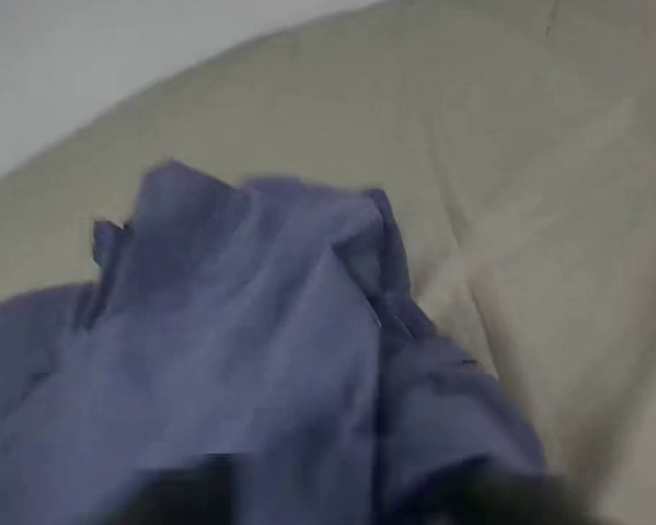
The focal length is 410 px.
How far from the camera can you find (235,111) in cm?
50.4

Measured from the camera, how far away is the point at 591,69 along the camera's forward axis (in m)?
0.316

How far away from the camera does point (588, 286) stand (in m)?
0.190

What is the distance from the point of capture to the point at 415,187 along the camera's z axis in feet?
0.927

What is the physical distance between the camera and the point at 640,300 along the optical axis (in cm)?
17.3

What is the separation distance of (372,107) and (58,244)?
1.273 feet

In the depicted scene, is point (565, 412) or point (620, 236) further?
point (620, 236)

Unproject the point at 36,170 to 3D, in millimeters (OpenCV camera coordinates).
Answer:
(-659, -214, 769)

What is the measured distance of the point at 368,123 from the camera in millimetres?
365

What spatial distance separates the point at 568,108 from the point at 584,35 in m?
0.188

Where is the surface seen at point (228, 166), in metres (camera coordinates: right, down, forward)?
(-0.100, -0.096, 0.397)

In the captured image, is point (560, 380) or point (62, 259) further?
point (62, 259)

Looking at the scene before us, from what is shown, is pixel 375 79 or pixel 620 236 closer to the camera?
pixel 620 236

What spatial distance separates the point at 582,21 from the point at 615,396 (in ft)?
1.605

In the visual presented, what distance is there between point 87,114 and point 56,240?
670 mm

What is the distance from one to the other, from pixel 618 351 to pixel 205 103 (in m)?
0.597

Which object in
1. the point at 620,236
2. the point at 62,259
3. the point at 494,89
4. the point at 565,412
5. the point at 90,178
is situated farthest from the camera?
the point at 90,178

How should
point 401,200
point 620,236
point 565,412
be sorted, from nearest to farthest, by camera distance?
1. point 565,412
2. point 620,236
3. point 401,200

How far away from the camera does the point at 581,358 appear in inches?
6.64

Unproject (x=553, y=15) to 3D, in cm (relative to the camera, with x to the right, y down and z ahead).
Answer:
(30.0, -34.0, 43.9)

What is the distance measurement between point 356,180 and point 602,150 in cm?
18.7

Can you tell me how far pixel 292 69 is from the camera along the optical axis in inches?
22.06

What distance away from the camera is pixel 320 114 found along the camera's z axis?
0.410 m
